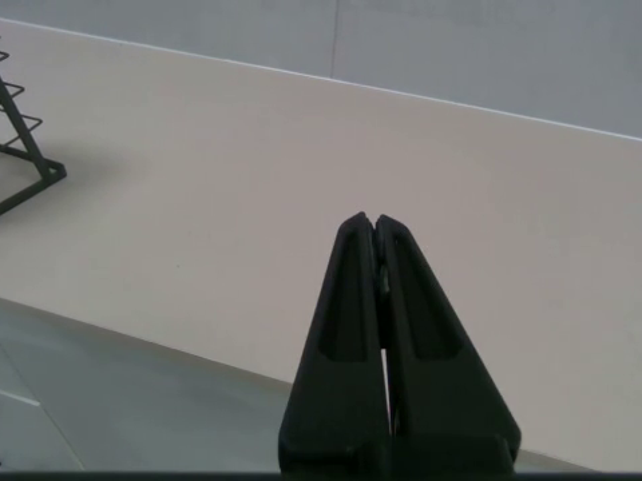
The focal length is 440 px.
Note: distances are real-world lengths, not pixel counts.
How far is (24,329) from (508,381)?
40.3 cm

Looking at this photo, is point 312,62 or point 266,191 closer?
point 266,191

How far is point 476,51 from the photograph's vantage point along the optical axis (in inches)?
26.34

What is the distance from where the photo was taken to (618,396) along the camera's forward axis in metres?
0.31

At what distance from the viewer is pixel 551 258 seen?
0.40 metres

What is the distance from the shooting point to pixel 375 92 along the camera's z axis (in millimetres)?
704

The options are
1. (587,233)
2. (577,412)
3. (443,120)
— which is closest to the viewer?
(577,412)

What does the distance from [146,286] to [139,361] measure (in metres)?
0.06

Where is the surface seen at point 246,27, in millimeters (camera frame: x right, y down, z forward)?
(-124, -356, 728)

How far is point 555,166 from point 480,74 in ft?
0.73

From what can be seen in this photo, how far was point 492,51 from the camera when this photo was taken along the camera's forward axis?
26.16 inches

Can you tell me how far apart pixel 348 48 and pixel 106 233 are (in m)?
0.49

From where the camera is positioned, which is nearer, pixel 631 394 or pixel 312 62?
pixel 631 394

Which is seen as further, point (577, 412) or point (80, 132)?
point (80, 132)

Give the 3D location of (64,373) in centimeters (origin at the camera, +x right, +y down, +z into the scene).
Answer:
(-24.4, 12.7, 42.5)

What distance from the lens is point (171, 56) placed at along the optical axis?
748 mm

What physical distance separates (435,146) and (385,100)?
0.517 feet

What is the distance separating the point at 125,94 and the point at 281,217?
35.1 centimetres

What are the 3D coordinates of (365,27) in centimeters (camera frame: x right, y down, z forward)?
(7.1, -34.1, 68.8)

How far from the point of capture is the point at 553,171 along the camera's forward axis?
533mm

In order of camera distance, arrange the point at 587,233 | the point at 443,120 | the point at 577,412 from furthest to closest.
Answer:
1. the point at 443,120
2. the point at 587,233
3. the point at 577,412

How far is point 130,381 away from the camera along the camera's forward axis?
1.290ft

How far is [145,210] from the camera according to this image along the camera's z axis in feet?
1.40
